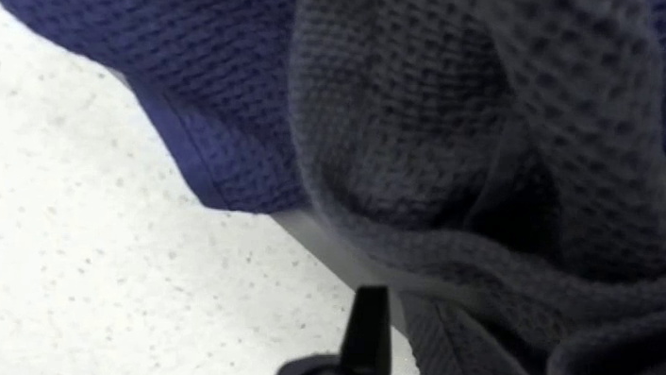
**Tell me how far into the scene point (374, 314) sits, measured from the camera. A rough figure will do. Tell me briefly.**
About 14 centimetres.

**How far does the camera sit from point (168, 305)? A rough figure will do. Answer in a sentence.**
The camera is 31 centimetres from point (168, 305).

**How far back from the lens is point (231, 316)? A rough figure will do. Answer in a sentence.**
The depth is 30 centimetres.

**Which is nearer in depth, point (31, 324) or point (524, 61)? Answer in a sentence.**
That's point (524, 61).

